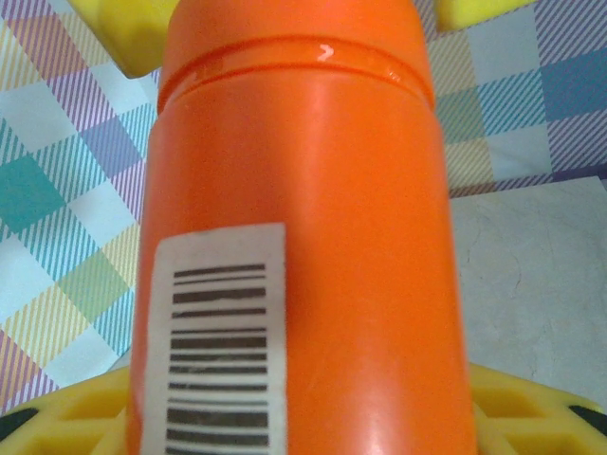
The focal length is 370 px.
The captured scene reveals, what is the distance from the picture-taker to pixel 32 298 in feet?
1.732

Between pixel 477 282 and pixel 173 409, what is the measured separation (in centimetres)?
47.1

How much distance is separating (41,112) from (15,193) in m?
0.139

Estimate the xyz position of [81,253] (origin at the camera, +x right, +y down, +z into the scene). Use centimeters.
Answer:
(-34.9, 4.0, 59.4)

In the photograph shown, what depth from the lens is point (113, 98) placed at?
0.686m

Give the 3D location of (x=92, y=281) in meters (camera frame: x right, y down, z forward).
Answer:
(-0.336, 0.085, 0.603)

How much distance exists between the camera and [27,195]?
54.1 cm

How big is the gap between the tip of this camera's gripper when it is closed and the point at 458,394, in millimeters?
47

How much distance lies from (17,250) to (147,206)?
23.37 inches

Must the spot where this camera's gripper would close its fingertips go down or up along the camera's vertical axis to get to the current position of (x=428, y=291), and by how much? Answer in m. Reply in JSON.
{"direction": "up", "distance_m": 0.026}

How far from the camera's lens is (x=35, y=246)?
0.540 m

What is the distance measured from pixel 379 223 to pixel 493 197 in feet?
2.076

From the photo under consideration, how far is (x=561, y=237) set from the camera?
1.521 feet

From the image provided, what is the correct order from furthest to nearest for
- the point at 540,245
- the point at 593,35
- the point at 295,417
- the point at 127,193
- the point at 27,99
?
the point at 127,193, the point at 27,99, the point at 593,35, the point at 540,245, the point at 295,417

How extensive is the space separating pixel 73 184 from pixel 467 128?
0.664m

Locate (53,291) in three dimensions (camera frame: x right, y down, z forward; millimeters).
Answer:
(-366, 94, 552)

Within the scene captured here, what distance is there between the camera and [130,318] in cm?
64.9

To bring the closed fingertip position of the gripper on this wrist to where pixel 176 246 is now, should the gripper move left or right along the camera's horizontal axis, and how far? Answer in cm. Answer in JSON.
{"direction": "left", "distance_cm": 1.8}

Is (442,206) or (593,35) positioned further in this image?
(593,35)

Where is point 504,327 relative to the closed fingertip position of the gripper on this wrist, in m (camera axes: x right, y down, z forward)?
(0.213, 0.067, 0.291)

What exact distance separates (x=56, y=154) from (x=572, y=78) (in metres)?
0.795

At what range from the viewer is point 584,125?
1.863 feet

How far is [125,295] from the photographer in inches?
25.51

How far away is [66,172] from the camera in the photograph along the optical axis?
0.594m

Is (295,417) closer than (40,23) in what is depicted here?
Yes

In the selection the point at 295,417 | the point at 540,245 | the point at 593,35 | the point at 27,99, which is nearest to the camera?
the point at 295,417
